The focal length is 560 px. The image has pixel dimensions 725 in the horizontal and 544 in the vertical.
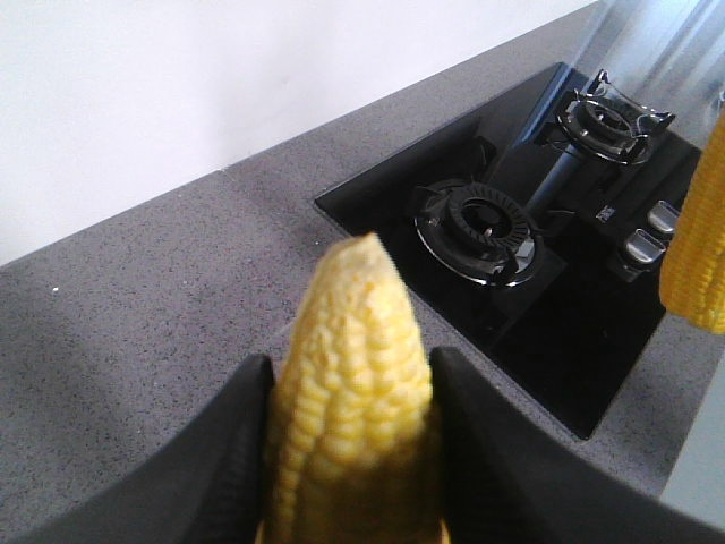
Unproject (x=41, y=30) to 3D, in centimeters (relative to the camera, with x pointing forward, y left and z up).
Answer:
(41.3, 22.8, 15.7)

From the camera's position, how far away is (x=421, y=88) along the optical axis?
92.5 cm

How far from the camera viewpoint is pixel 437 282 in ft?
2.147

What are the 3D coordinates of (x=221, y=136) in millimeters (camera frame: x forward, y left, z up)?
(648, 151, 125)

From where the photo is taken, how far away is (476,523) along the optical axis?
0.087 metres

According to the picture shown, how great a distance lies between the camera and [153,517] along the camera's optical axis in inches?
2.81

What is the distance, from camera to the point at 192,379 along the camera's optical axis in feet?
1.655

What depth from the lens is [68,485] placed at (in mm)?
425

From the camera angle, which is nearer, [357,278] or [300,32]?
[357,278]

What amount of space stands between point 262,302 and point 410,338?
0.487m

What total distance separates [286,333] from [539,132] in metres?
0.596

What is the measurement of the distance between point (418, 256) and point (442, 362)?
568 millimetres

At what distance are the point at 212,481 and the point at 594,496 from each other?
0.165ft

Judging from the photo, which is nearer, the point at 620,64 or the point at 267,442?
the point at 267,442

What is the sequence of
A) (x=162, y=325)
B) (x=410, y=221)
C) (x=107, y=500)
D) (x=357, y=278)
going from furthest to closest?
1. (x=410, y=221)
2. (x=162, y=325)
3. (x=357, y=278)
4. (x=107, y=500)

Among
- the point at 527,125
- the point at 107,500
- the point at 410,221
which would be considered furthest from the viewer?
the point at 527,125

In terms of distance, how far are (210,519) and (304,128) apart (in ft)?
2.379

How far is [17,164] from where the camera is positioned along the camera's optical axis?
471 mm

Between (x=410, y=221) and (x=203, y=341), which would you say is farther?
(x=410, y=221)

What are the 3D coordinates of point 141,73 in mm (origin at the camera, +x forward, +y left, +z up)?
(506, 189, 154)

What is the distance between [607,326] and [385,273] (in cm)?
65.6

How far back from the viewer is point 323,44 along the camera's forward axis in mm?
684

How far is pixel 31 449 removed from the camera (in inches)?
17.10
